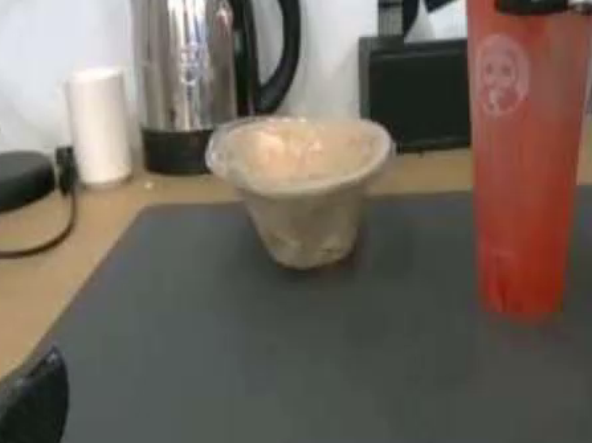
From the camera's point of view, is the cup located at (93, 90) or the bowl located at (292, 209) farther away? -> The cup.
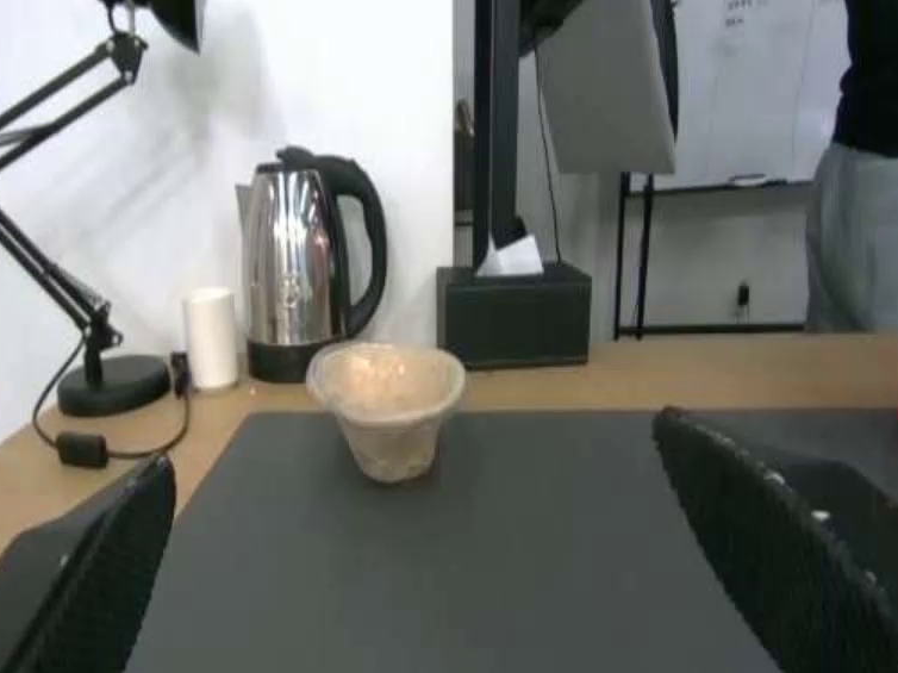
From the camera's point of view, is the bowl located at (388, 394) or the cup located at (210, 309) farther away? -> The cup.
